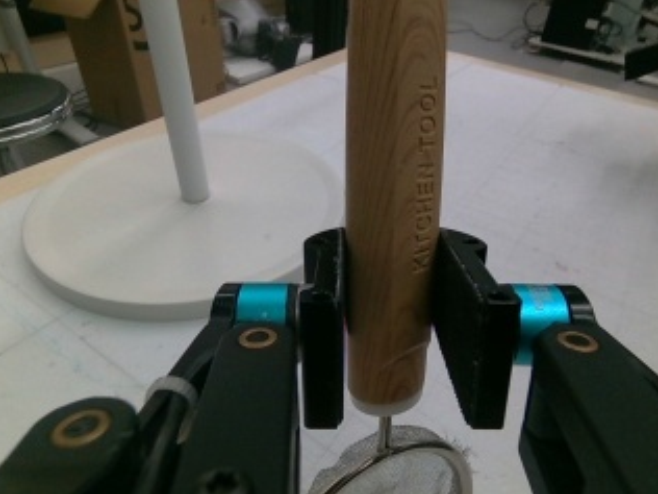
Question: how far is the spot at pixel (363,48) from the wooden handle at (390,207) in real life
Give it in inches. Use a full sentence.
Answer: A string stretched from the wooden handle at (390,207) to the spot at pixel (363,48) would measure 1.2 inches.

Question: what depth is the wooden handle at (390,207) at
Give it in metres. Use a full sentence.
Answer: The camera sees the wooden handle at (390,207) at a depth of 0.085 metres.

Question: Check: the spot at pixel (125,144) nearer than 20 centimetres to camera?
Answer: No.

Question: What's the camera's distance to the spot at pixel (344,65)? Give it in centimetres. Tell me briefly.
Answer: The spot at pixel (344,65) sits 58.7 centimetres from the camera.

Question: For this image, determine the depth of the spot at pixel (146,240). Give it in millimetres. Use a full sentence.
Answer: Along the camera's viewing axis, the spot at pixel (146,240) is 279 millimetres out.

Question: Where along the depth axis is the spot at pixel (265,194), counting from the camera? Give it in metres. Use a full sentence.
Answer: The camera sees the spot at pixel (265,194) at a depth of 0.324 metres.

